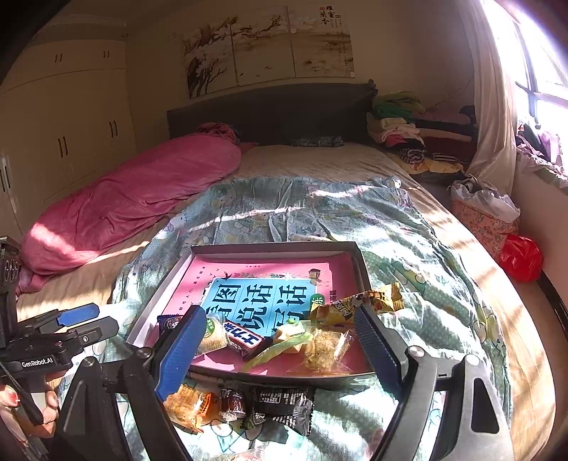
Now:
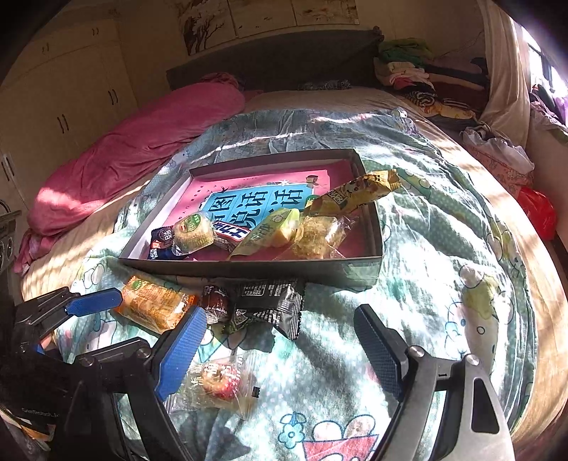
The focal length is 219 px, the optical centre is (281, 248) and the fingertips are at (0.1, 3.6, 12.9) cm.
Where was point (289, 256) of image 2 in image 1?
[301, 370]
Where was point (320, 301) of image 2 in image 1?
[327, 404]
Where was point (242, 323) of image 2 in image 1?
[261, 423]
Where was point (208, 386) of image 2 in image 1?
out of view
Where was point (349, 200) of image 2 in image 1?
[354, 313]
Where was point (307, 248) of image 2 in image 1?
[318, 363]
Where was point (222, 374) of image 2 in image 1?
out of view
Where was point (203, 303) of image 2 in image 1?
[223, 405]
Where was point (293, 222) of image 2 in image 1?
[304, 339]
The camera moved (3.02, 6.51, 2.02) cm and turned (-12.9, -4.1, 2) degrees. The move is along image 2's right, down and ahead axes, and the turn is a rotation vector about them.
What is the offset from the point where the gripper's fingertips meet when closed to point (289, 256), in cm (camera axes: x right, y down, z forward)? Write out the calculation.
Match in image 1: (301, 370)
Lens distortion: too large to triangulate
Estimated depth: about 18.9 cm
Right of the camera = (x - centre x) * depth / focal length = (289 - 281) * 18.9 / 219 = 0.7 cm
Down from the camera = (y - centre y) * depth / focal length = (256 - 248) * 18.9 / 219 = 0.7 cm
From the fingertips = (right, down, depth) - fingertips = (0.7, 0.7, 18.9) - (0.1, 3.6, 12.9) = (0.6, -2.9, 6.0) cm
Between the fingers? no
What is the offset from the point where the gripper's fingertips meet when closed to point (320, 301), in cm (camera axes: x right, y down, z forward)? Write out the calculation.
Match in image 1: (327, 404)
Lens distortion: too large to triangulate
Estimated depth: about 17.5 cm
Right of the camera: about 3.3 cm
Down from the camera: about 4.4 cm
From the fingertips = (right, down, depth) - fingertips = (3.3, 4.4, 17.5) - (0.1, 3.6, 12.9) = (3.2, 0.8, 4.6) cm
Between the fingers? no
